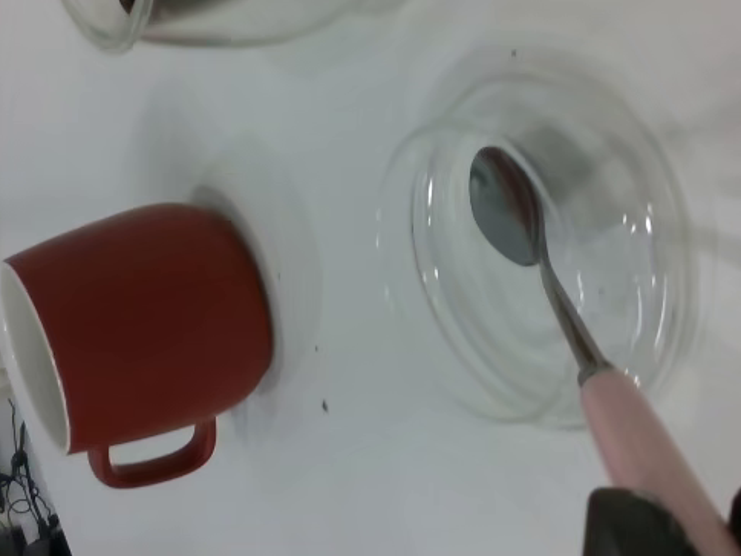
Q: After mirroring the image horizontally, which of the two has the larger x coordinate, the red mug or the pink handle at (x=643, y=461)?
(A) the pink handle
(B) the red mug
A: (B) the red mug
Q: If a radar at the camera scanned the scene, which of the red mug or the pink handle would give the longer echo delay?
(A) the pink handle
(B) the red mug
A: (B) the red mug
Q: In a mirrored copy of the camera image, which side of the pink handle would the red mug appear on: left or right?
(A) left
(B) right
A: (B) right
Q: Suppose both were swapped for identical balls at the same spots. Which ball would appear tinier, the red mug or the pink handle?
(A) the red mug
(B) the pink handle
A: (A) the red mug
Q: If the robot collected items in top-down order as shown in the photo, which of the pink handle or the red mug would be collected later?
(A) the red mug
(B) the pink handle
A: (B) the pink handle
